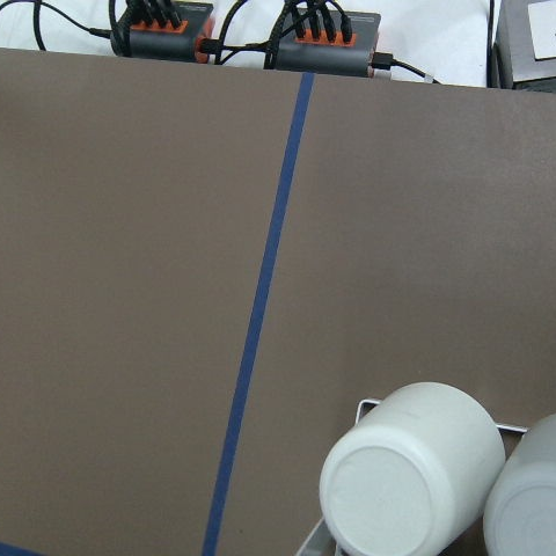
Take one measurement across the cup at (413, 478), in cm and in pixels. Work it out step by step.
Real span: about 5.8 cm
Endpoints: (361, 421), (461, 531)
Apparent span = sqrt((461 - 361)^2 + (531 - 421)^2) = 149 px
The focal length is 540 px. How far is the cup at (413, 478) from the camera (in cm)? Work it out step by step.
Distance = focal length * real span / apparent span = 540 * 5.8 / 149 = 21.0 cm
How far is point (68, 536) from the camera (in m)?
0.394
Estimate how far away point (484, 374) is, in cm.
36.5
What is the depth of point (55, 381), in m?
0.415
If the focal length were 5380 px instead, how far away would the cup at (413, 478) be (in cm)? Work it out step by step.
Distance = focal length * real span / apparent span = 5380 * 5.8 / 149 = 209.4 cm
